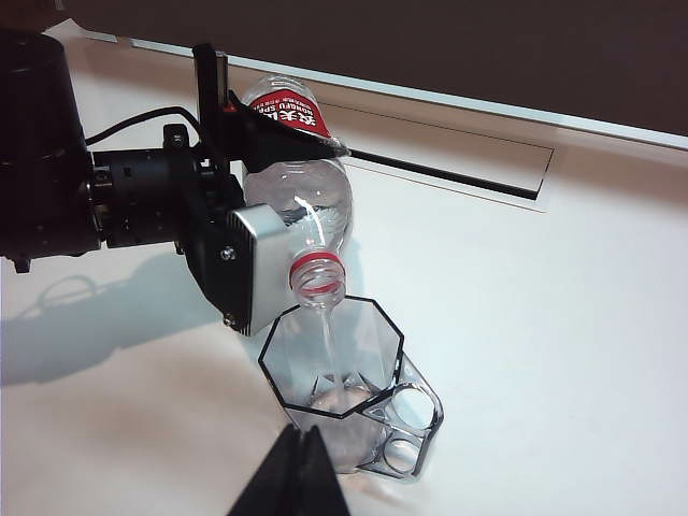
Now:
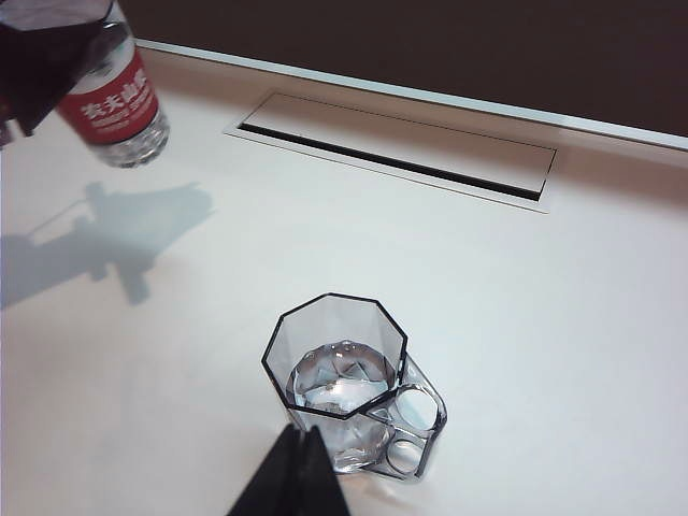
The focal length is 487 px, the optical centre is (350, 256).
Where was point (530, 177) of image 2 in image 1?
[528, 177]
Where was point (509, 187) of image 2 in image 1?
[507, 187]
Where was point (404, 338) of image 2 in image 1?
[401, 337]
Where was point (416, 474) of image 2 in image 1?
[413, 473]
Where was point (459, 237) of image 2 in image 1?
[458, 236]
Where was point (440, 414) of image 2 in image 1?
[436, 413]
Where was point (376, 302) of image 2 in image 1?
[373, 301]
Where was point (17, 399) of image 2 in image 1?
[17, 398]
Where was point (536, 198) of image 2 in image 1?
[534, 197]
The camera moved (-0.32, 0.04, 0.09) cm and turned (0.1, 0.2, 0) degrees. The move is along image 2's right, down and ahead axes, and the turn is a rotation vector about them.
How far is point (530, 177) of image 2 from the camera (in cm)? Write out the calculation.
Match in image 1: (528, 177)
Lens distortion: small
Without the rotation = (528, 177) rotated by (-0.1, -0.2, 0) degrees = (526, 178)
Shift in x = 526 − 530 = -4 px, too small to triangulate
Depth by eye ≈ 52.0 cm
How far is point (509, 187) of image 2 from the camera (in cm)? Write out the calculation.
Match in image 1: (507, 187)
Lens distortion: small
Without the rotation = (507, 187) rotated by (-0.1, -0.2, 0) degrees = (505, 188)
Shift in x = 505 − 509 = -4 px, too small to triangulate
Depth by eye ≈ 51.3 cm
